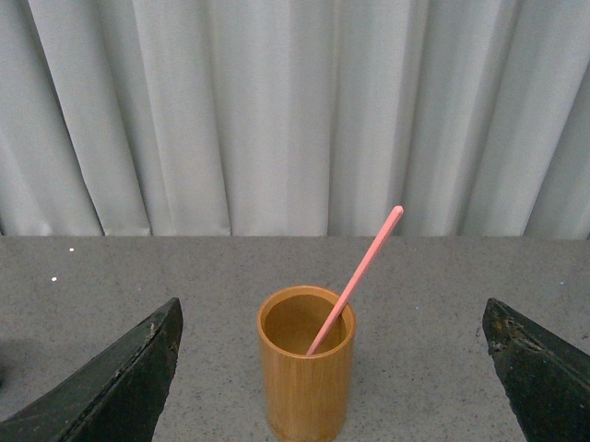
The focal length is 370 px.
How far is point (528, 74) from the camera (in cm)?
53.6
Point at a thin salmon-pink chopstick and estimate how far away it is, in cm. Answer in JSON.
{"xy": [362, 269], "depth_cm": 30.0}
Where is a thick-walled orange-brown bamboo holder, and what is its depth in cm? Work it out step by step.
Position in the image: (306, 391)
Opposite edges: (262, 363), (350, 363)
Apparent size = 350 - 262 = 88 px
Real size ≈ 7.1 cm
Distance = focal length · real size / apparent size = 370 · 7.1 / 88 = 29.9 cm
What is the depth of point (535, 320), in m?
0.468
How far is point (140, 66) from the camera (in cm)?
50.3
